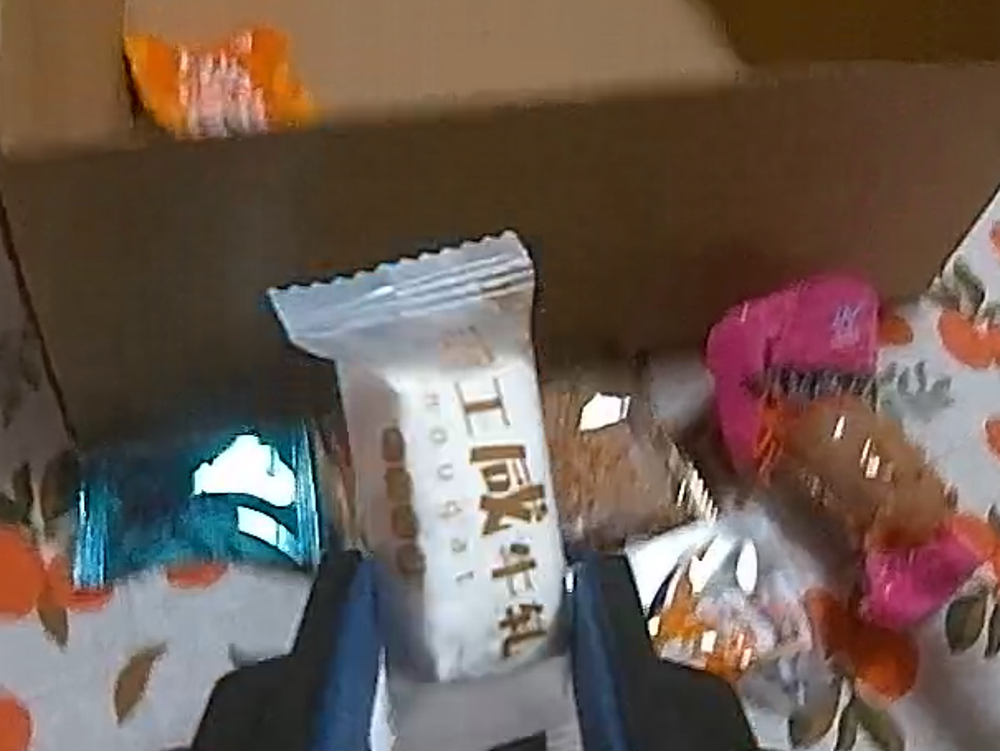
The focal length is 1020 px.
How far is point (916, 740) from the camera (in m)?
0.266
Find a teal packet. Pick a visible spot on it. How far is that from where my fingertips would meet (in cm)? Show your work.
Where the fingertips would meet: at (480, 591), depth ≈ 13.1 cm
Teal packet: at (230, 493), depth ≈ 26.8 cm
Forward = object depth - fingertip depth = 26.8 - 13.1 = 13.7 cm
Right of the fingertips ≈ -6.8 cm
Down from the fingertips ≈ 1.1 cm
Total distance = √(forward² + right² + down²) = √(13.7² + (-6.8)² + 1.1²) = 15.3 cm
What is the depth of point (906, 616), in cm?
26.2
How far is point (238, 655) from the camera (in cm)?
25.4
